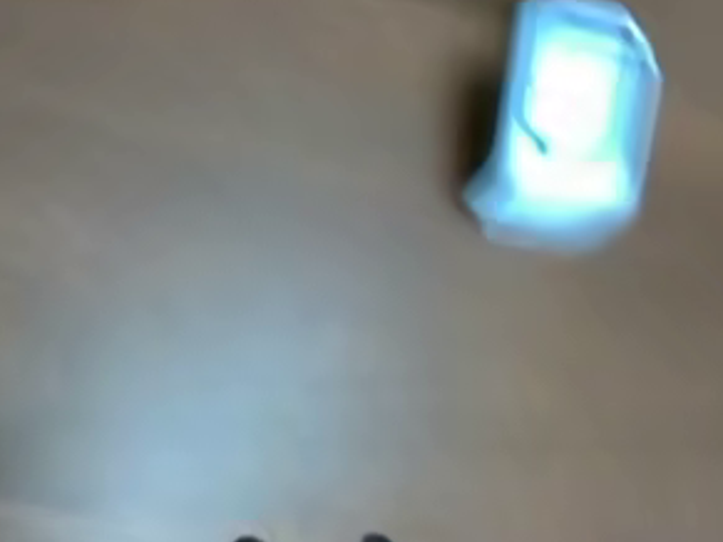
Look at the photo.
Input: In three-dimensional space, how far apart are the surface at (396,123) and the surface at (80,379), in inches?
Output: Around 10.3 in
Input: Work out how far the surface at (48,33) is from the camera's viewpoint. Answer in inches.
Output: Around 18.2 in
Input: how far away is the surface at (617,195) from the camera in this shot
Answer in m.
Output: Around 0.516 m
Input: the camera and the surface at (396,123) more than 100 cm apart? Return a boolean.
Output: False
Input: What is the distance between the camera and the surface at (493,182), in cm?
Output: Around 51.2 cm
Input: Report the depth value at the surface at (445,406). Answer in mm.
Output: Around 503 mm
